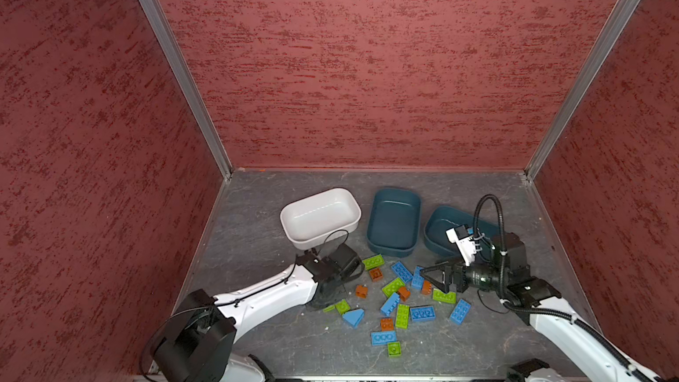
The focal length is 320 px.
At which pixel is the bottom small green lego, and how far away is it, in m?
(394, 348), 0.840 m
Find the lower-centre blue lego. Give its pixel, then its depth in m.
(417, 314), 0.871 m
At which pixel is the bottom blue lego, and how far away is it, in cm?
(378, 338), 83.5 cm
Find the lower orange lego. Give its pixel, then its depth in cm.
(386, 325), 84.8 cm
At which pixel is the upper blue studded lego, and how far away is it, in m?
(416, 283), 0.929 m
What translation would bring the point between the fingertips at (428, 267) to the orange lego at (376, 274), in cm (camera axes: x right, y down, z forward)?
-12.4, 5.4, 16.4
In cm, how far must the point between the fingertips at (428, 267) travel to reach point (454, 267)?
9.9
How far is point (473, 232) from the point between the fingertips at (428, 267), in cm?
15.1
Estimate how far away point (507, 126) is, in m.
1.131
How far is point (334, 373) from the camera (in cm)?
78.8
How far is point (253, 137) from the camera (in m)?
1.172
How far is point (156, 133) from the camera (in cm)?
86.4
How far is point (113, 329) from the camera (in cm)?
70.8
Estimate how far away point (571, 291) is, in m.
0.974
